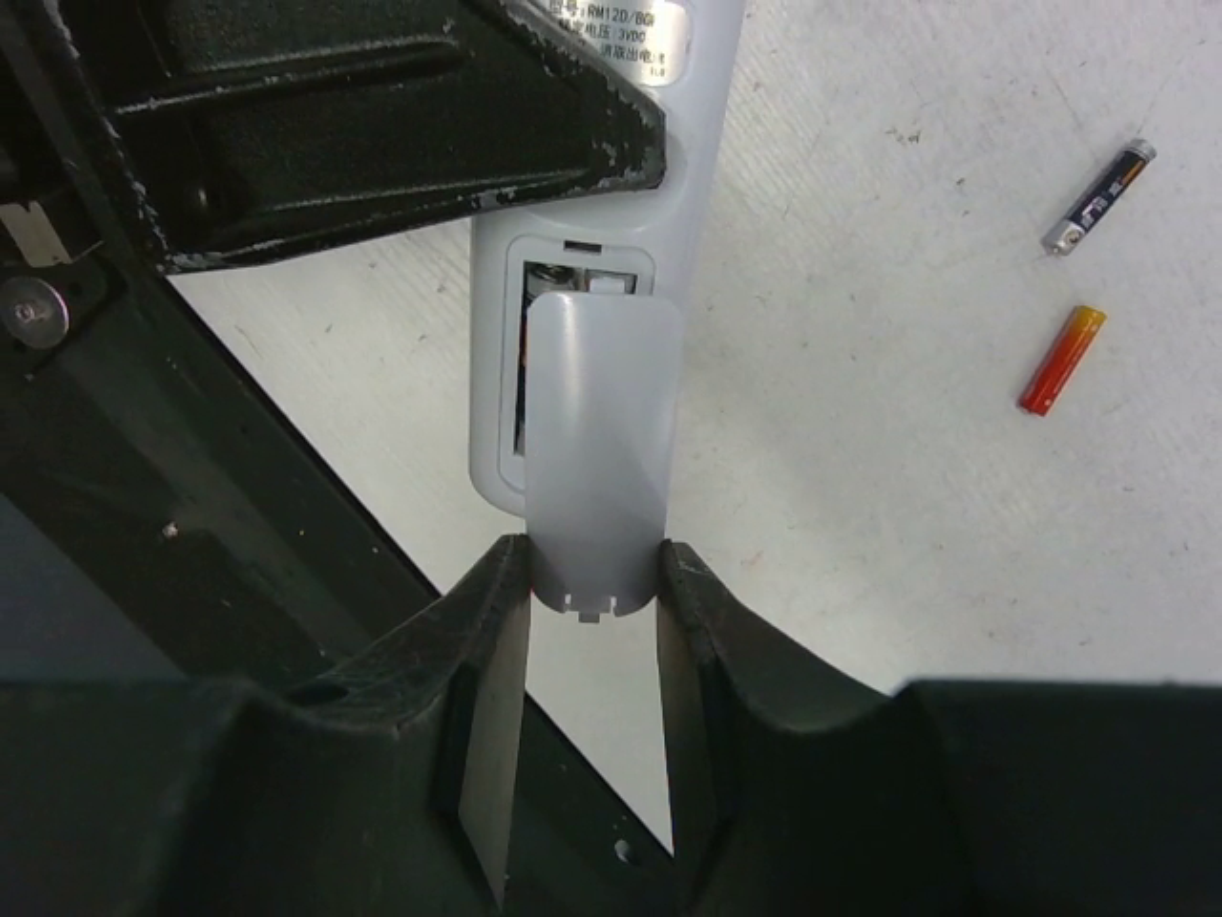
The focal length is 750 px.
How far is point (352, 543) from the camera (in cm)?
34.3
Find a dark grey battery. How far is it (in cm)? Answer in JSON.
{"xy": [1138, 153], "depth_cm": 25.7}
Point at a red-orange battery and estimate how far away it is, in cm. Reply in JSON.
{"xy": [1083, 323], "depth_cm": 27.7}
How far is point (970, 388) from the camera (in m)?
0.296
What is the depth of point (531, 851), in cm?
39.2
